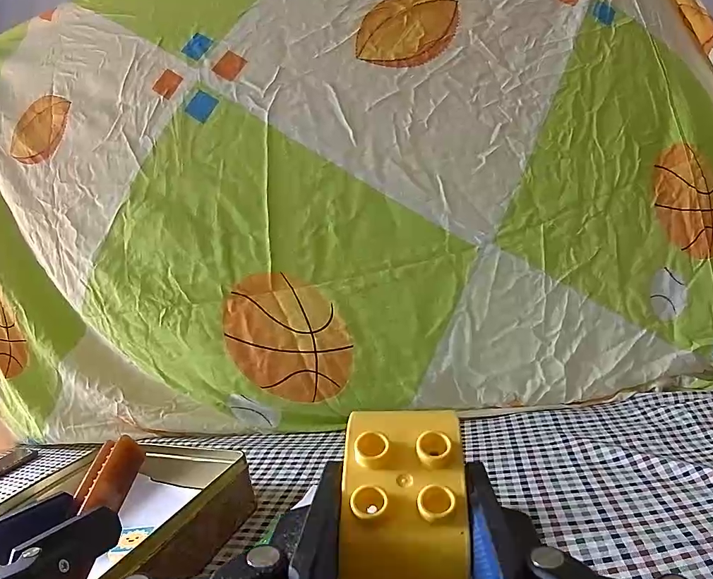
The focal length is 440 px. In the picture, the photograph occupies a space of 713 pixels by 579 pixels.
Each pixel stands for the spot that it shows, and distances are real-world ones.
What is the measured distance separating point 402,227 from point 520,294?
0.511 ft

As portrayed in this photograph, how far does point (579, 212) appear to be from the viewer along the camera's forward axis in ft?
1.53

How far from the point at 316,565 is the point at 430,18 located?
23.20 inches

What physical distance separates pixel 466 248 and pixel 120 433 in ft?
1.80

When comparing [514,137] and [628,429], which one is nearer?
[628,429]

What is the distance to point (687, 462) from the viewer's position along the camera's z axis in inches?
11.27

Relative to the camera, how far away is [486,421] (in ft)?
1.58

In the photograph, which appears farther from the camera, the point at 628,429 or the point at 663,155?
the point at 663,155

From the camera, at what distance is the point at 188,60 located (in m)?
0.50

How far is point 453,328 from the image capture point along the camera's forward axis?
1.592 feet

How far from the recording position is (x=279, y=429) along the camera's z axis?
0.54 meters

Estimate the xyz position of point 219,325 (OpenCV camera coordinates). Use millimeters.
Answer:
(-166, 39, 508)

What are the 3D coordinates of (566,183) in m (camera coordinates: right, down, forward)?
(0.246, -0.136, 0.469)

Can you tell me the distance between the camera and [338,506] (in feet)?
0.31

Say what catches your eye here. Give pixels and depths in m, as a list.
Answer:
- tray (213, 498): 0.295 m
- yellow studded brick (404, 519): 0.089 m

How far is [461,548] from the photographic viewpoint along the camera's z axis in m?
0.08

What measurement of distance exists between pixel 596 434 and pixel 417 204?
0.32 meters

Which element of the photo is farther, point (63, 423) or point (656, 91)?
point (63, 423)
